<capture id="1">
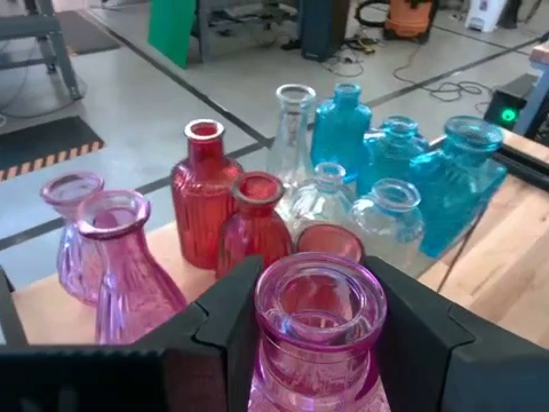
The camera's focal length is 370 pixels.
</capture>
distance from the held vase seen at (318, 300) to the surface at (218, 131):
0.21 meters
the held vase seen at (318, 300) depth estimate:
0.09 meters
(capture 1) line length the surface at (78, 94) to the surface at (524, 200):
2.94 meters
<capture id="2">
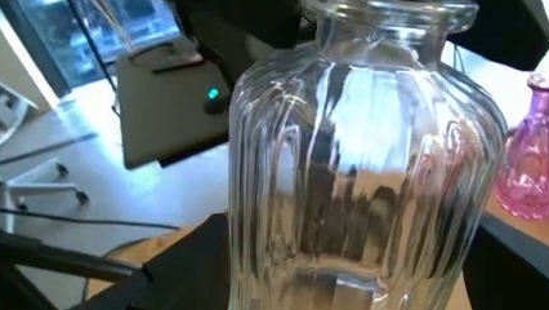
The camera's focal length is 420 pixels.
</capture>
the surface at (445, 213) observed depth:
0.08 meters
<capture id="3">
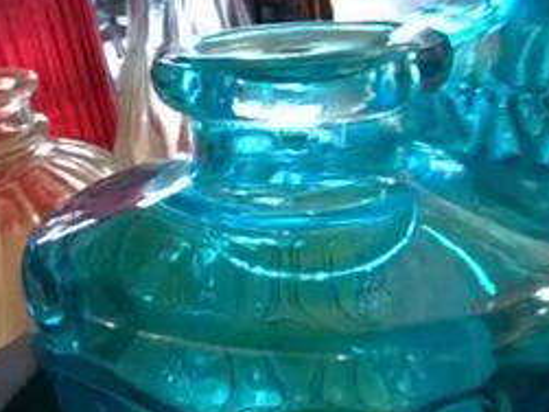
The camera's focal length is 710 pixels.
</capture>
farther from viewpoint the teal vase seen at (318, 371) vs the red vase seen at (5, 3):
the red vase
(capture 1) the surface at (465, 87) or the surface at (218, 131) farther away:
the surface at (465, 87)
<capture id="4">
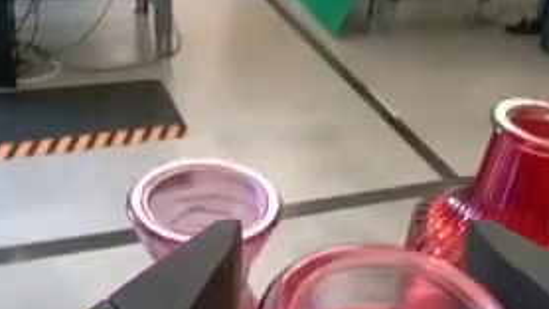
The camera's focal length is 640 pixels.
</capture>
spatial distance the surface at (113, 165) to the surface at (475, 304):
2.17 meters
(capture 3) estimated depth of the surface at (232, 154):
0.07 meters
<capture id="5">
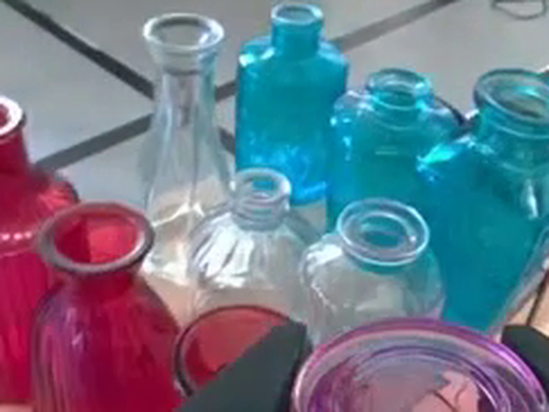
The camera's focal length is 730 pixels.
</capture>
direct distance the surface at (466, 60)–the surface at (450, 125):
2.68 meters
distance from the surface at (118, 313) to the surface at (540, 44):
3.14 meters
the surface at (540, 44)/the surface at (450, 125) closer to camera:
the surface at (450, 125)
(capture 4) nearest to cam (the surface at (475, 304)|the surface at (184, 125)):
the surface at (475, 304)
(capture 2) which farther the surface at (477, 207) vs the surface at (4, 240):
the surface at (4, 240)
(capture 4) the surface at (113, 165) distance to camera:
2.18 meters
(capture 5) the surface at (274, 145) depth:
0.42 meters
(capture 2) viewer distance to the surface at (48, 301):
0.55 meters
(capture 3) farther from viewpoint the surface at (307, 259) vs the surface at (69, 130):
the surface at (69, 130)
